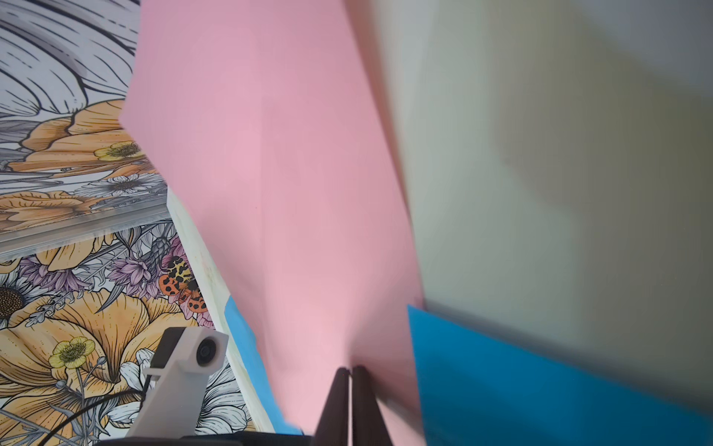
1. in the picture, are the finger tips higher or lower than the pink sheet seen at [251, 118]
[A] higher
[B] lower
[B] lower
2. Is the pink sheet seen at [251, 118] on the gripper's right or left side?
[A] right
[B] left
[B] left
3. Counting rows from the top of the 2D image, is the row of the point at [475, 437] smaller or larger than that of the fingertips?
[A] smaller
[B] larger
[B] larger
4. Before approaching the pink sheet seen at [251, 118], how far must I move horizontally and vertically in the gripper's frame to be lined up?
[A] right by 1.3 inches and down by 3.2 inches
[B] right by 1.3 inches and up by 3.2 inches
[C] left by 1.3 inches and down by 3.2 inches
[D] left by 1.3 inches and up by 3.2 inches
[D] left by 1.3 inches and up by 3.2 inches
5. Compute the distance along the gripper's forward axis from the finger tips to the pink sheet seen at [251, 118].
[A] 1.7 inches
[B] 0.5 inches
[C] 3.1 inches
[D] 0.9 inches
[D] 0.9 inches
